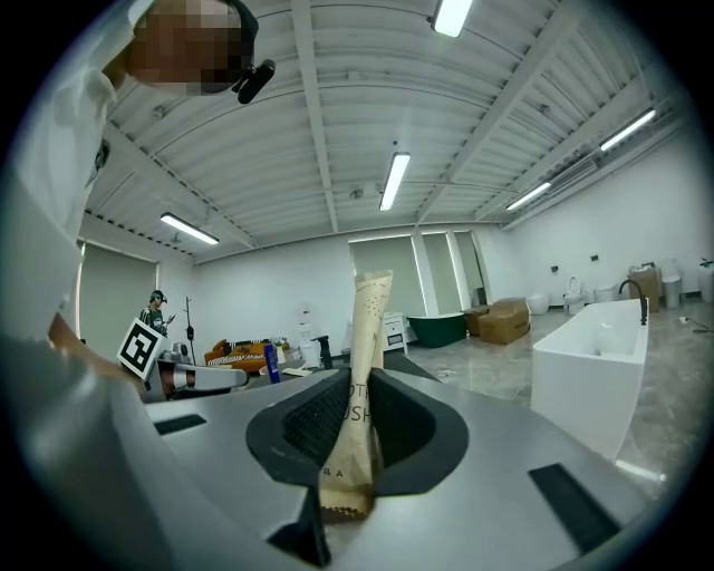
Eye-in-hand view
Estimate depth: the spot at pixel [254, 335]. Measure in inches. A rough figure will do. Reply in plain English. From the viewpoint of this photo, the spot at pixel [254, 335] is 130 in away.
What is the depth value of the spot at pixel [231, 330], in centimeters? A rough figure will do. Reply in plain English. The distance from the camera to the spot at pixel [231, 330] is 325 cm.
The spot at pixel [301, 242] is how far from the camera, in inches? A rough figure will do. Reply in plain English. Measured from the camera, the spot at pixel [301, 242] is 143 in away.
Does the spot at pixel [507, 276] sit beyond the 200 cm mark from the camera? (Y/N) Y
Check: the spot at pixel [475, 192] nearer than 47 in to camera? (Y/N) N
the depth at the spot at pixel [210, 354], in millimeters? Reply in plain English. The spot at pixel [210, 354] has a depth from the camera of 2695 mm.
